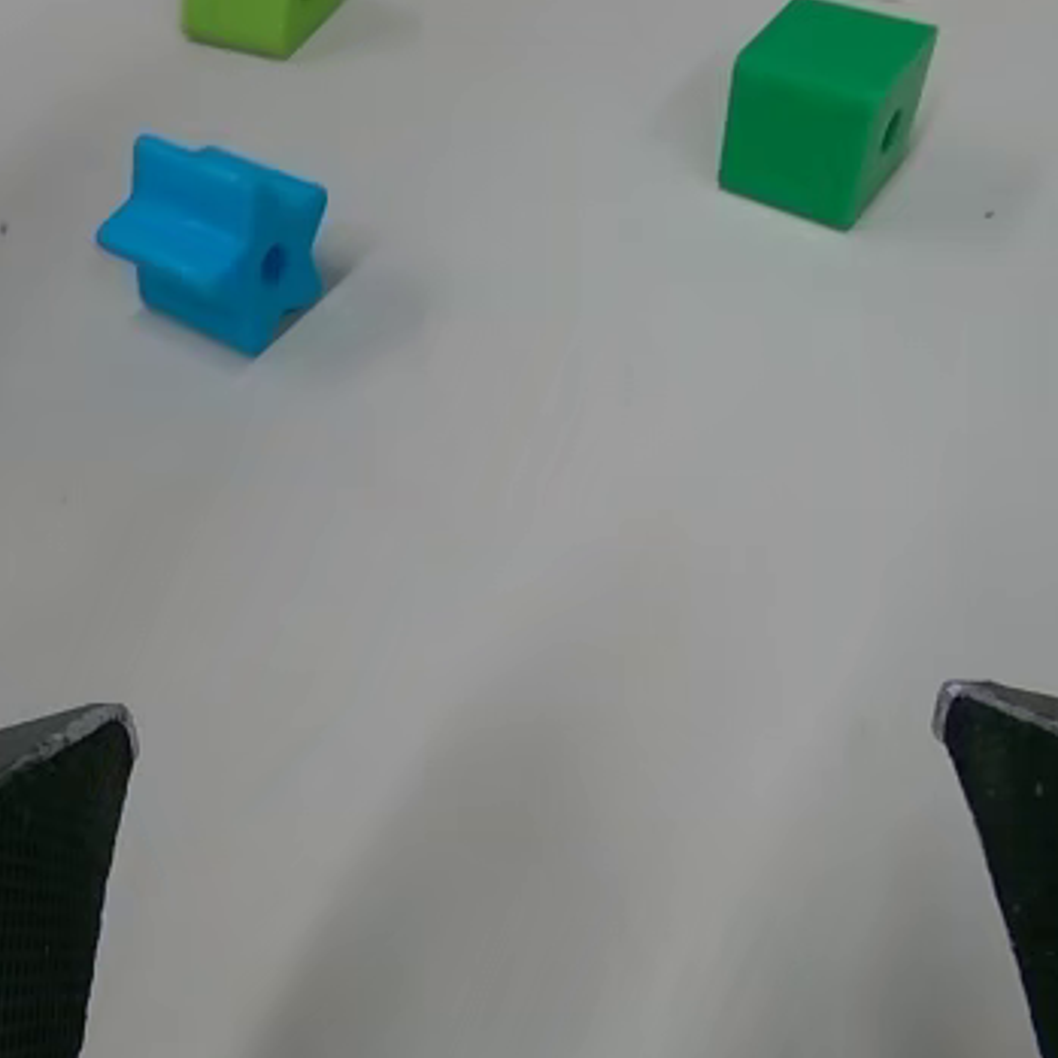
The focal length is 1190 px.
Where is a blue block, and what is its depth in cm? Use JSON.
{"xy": [213, 228], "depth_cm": 20.4}
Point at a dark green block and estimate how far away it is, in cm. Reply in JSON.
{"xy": [826, 92], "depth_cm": 20.5}
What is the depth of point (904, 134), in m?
0.227
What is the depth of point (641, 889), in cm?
14.5
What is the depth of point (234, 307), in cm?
20.6
